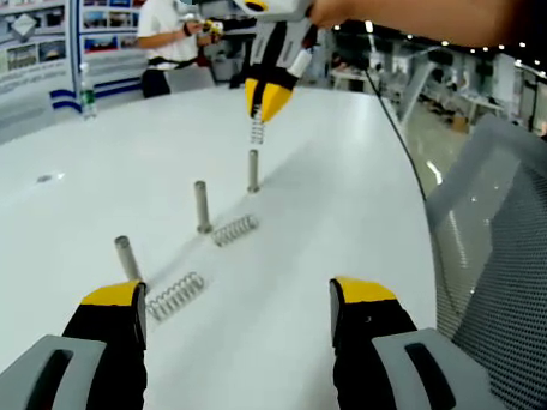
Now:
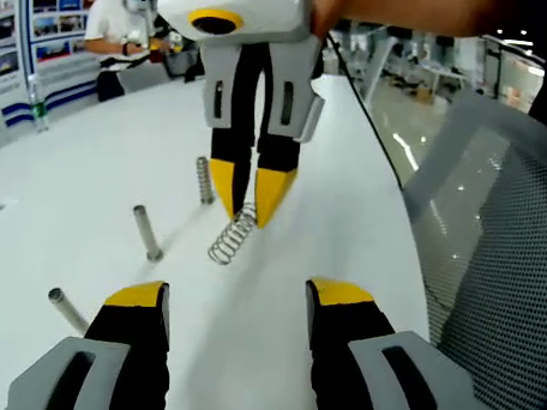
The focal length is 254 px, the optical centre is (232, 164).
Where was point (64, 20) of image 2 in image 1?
[113, 16]
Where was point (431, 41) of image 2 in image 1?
[470, 69]
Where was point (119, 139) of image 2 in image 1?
[168, 132]
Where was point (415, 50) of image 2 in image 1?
[455, 77]
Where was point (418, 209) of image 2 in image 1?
[437, 218]
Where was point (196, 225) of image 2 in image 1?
[239, 211]
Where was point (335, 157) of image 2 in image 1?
[368, 168]
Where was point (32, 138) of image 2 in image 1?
[79, 122]
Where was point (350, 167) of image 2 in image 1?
[381, 177]
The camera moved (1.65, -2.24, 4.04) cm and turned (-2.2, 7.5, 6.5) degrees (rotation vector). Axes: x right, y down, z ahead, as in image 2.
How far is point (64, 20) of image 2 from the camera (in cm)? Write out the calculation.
In image 1: (113, 16)
Lens distortion: too large to triangulate
Depth by eye ~ 165.9 cm
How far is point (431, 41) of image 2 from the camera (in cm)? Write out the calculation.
In image 1: (470, 69)
Lens distortion: too large to triangulate
Depth by eye ~ 360.8 cm
